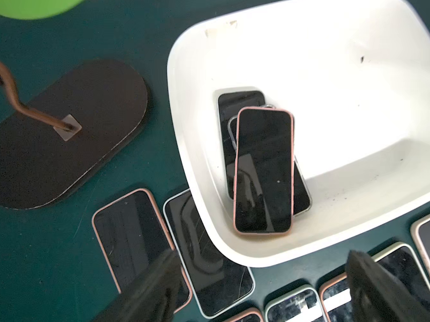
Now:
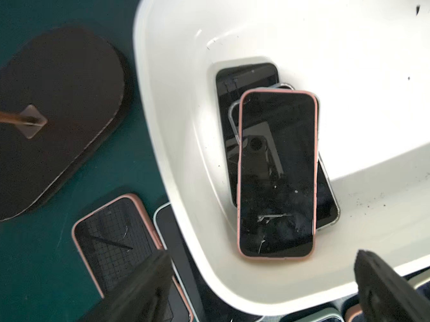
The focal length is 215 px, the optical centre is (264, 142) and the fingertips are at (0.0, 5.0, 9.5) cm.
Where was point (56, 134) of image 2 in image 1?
[87, 139]
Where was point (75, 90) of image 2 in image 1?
[107, 105]
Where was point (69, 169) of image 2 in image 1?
[96, 166]
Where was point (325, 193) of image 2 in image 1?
[300, 186]
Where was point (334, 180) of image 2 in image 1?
[307, 179]
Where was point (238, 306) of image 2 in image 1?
[235, 260]
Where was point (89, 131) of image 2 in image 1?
[115, 136]
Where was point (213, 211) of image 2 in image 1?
[214, 198]
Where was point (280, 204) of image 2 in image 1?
[266, 191]
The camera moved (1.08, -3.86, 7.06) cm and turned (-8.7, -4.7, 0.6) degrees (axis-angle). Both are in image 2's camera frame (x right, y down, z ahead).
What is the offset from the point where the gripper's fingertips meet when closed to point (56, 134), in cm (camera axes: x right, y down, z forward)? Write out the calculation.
Match in image 1: (87, 139)
Lens distortion: small
Without the rotation = (87, 139) rotated by (8.7, 4.7, -0.6) degrees = (113, 109)
Parallax in x = 113 - 56 = 57 px
Pixels from centre = 113 - 264 = -151 px
Depth = (focal length * move right - pixels from centre * move ahead) / parallax = (215 * 1.08 - (-151) * 7.06) / 57 = (232.2 - (-1066.06)) / 57 = 1298.26 / 57 = 22.8 cm
Right of the camera = (x - centre x) * depth / focal length = (56 - 264) * 22.8 / 215 = -22.1 cm
Down from the camera = (y - centre y) * depth / focal length = (134 - 142) * 22.8 / 215 = -0.8 cm
From the fingertips = (right, down, depth) - fingertips = (-22.1, -0.8, 22.8) - (0.0, 5.0, 9.5) = (-22.1, -5.8, 13.3) cm
Would closing now pinch that exact spot? no
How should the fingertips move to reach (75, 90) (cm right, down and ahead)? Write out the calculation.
Match in image 1: (107, 105)
Lens distortion: small
Without the rotation = (107, 105) rotated by (8.7, 4.7, -0.6) degrees = (127, 75)
Parallax in x = 127 - 75 = 52 px
Pixels from centre = 127 - 264 = -137 px
Depth = (focal length * move right - pixels from centre * move ahead) / parallax = (215 * 1.08 - (-137) * 7.06) / 52 = (232.2 - (-967.22)) / 52 = 1199.42 / 52 = 23.1 cm
Right of the camera: about -20.4 cm
Down from the camera: about -5.3 cm
From the fingertips = (right, down, depth) - fingertips = (-20.4, -5.3, 23.1) - (0.0, 5.0, 9.5) = (-20.4, -10.3, 13.6) cm
Would closing now pinch that exact spot? no
